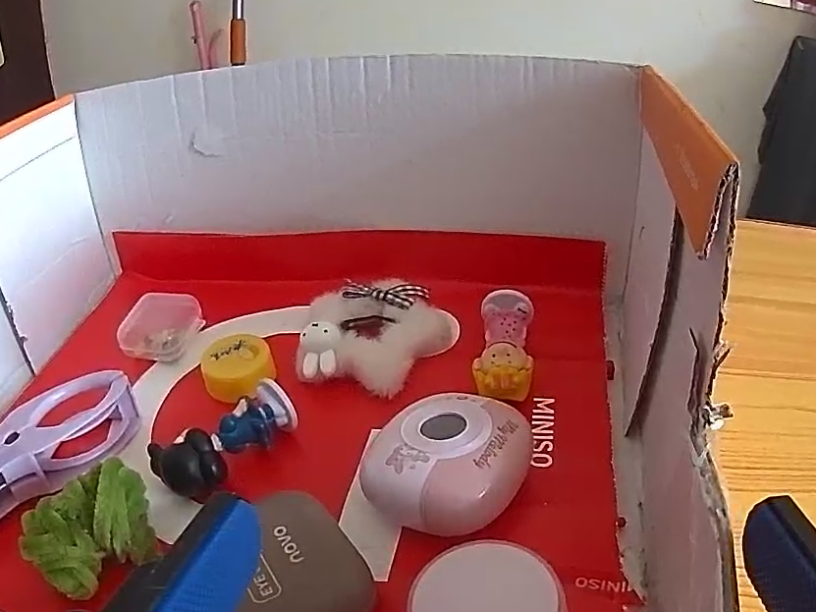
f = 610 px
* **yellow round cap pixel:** (237, 365)
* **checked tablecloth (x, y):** Not visible
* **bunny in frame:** Yep
